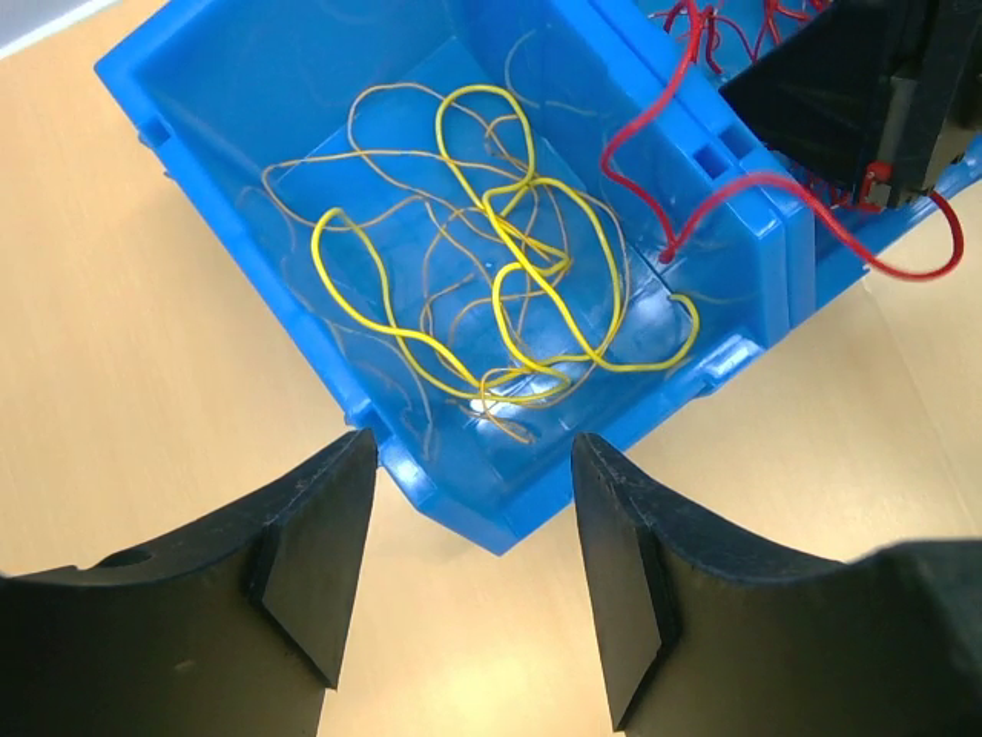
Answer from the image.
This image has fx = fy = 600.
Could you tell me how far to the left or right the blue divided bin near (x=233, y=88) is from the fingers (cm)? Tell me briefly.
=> It comes to 10.3 cm to the left.
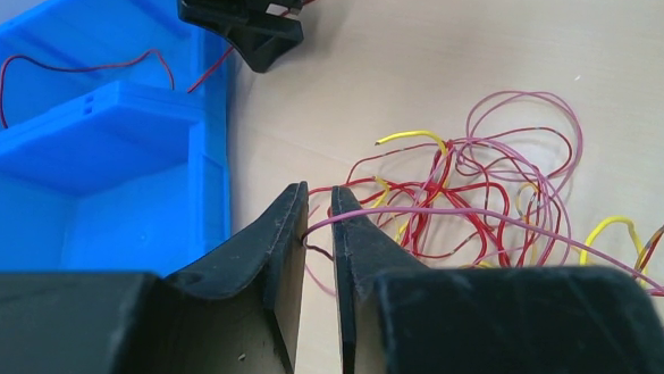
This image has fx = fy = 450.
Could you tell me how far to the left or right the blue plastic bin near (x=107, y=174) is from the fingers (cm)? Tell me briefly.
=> It comes to 21.7 cm to the left.
